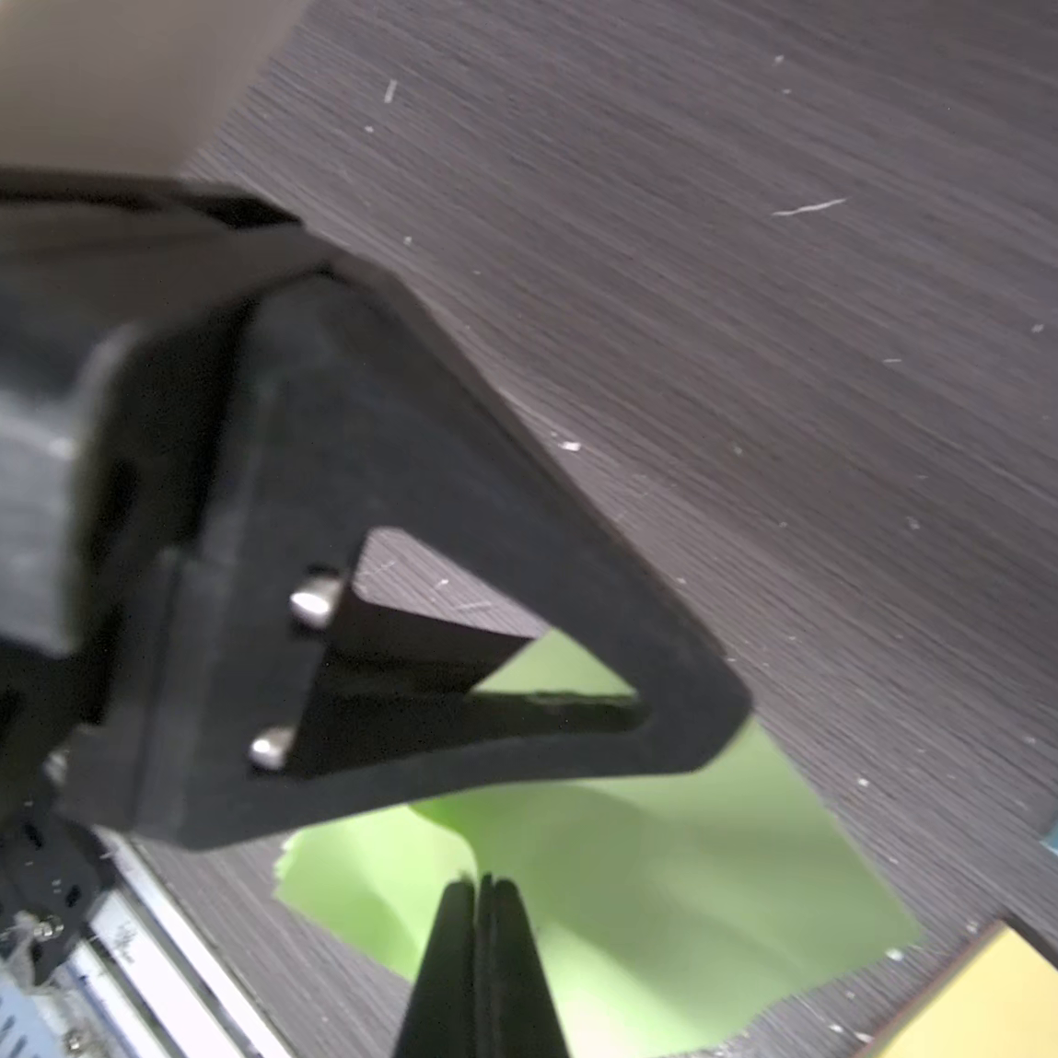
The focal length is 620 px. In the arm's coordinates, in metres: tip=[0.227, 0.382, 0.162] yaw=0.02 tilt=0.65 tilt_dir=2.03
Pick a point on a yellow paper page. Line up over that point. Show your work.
Yellow paper page: at (1009, 1041)
Where the gripper would land: (611, 751)
Offset right in the image ≈ 0.118 m
Offset up in the image ≈ -0.072 m
Image right, in the arm's axes = (cos(yaw), sin(yaw)) = (cos(0.02), sin(0.02)) = (1.000, 0.020)
Image up, in the arm's axes = (-sin(yaw), cos(yaw)) = (-0.020, 1.000)
Move = offset right × image right + offset up × image up = 0.118 × (1.000, 0.020) + (-0.072) × (-0.020, 1.000) = (0.119, -0.070) m
Goal = tip + move = (0.227, 0.382) + (0.119, -0.070) = (0.346, 0.312) m
Distance to move = √(0.119² + (-0.070)²) = 0.138 m
Lined up before moving (within 0.02 m)? 0.138 ≥ 0.02, so no
